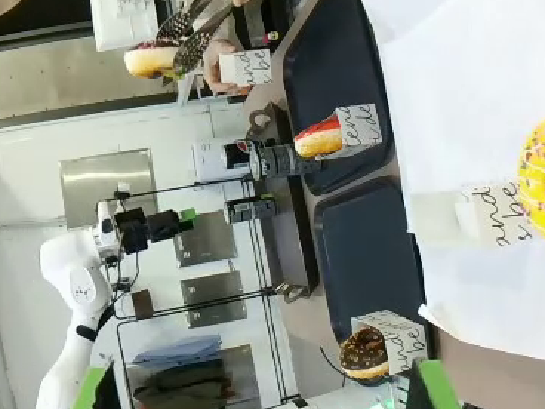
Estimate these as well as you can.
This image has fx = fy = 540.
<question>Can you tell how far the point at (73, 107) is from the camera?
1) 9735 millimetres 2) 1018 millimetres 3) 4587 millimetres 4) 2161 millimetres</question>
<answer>3) 4587 millimetres</answer>
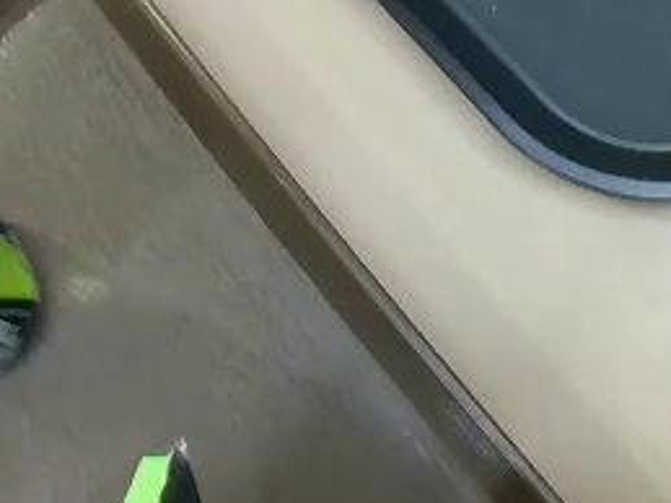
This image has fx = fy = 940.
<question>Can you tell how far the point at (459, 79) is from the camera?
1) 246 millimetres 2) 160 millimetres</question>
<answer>1) 246 millimetres</answer>
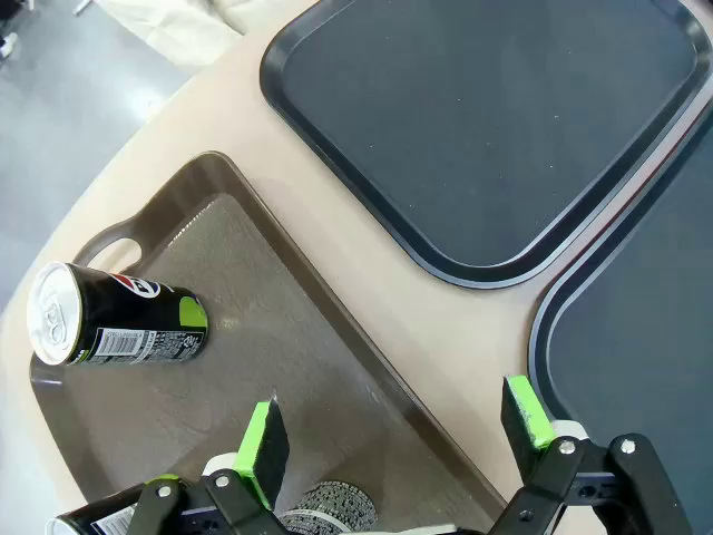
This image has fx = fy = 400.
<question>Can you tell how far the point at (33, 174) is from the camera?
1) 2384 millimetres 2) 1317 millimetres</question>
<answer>2) 1317 millimetres</answer>
